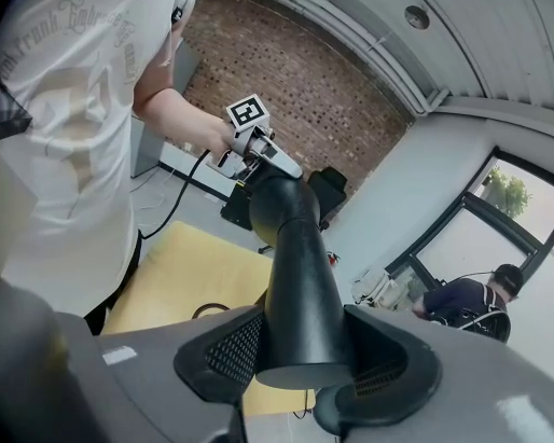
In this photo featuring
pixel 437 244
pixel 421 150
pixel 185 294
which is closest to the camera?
pixel 185 294

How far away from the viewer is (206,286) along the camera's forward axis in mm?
512

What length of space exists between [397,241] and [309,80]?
1.959 metres

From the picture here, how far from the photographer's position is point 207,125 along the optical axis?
0.299 meters

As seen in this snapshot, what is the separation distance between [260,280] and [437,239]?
5.248 feet

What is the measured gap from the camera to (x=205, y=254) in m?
0.610

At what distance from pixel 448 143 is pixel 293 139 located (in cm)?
172.8

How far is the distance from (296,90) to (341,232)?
72.02 inches

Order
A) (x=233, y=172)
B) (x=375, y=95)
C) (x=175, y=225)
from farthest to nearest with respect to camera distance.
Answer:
(x=375, y=95), (x=175, y=225), (x=233, y=172)

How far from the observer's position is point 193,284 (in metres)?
0.495

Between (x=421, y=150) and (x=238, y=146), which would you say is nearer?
(x=238, y=146)

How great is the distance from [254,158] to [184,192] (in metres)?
2.008

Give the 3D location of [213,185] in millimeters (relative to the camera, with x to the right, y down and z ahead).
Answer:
(-873, -487, 2217)

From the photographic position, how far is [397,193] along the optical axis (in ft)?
4.772

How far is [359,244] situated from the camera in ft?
5.449

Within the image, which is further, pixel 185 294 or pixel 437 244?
pixel 437 244

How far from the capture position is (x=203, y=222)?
178.1cm

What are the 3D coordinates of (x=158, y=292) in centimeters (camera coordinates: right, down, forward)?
(-35.2, 20.1, 41.6)

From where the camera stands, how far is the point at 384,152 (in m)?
1.818

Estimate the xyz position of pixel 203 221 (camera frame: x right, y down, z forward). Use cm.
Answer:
(-82.6, -0.3, 179.5)

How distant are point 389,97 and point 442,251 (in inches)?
74.94

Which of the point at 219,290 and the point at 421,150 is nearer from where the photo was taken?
the point at 219,290

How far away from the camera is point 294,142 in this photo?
187.8 centimetres
